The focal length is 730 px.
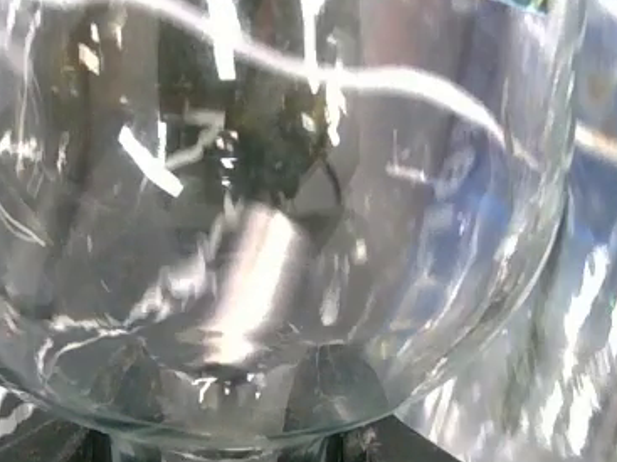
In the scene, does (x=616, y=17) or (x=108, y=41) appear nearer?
(x=108, y=41)

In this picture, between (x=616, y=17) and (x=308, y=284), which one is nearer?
(x=308, y=284)

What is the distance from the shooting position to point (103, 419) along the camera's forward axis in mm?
81

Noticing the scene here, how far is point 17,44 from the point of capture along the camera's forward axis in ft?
0.22

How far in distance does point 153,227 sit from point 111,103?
1.2 centimetres

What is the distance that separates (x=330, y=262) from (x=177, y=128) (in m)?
0.02

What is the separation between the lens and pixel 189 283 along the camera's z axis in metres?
0.07

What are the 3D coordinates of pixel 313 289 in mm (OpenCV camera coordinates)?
(0, 6, 73)

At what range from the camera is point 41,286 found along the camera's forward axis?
0.07 meters

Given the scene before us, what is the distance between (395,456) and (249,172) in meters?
0.04

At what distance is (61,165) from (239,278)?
0.02 metres

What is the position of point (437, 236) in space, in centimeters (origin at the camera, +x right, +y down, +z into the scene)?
(1.3, 0.1, 7.6)

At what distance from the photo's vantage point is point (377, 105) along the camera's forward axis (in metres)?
0.07

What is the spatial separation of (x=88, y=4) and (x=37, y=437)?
0.200ft

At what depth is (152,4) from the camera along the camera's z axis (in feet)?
0.21

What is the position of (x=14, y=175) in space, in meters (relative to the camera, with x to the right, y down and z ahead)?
(-0.028, -0.005, 0.069)

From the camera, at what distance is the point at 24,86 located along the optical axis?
0.222 feet

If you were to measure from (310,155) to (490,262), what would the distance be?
0.03 m

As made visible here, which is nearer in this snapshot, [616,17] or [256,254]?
[256,254]

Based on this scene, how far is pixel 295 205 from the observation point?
70 mm

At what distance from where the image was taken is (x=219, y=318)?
0.07 m
